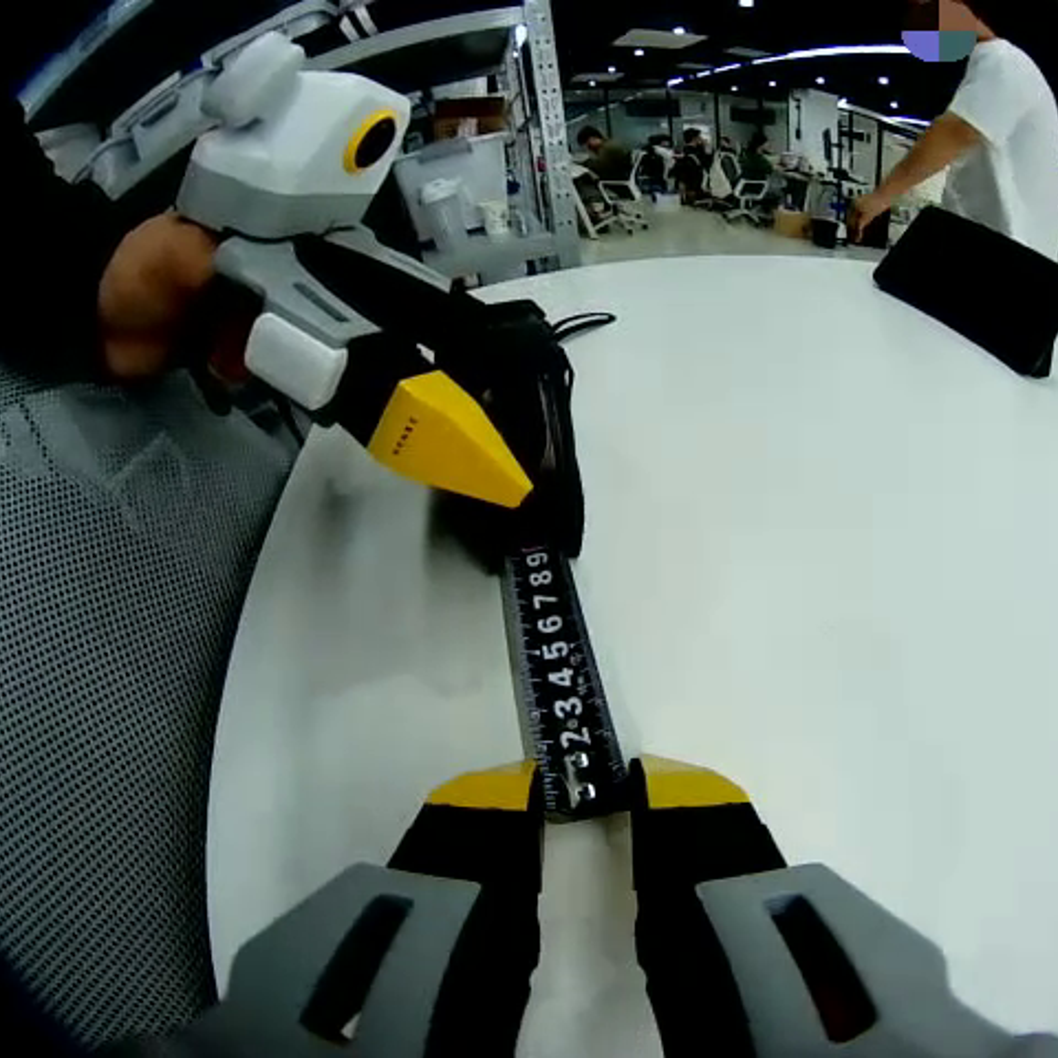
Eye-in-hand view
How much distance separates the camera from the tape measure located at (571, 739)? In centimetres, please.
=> Around 11.7 centimetres.
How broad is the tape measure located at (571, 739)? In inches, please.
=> Probably around 0.9 inches.
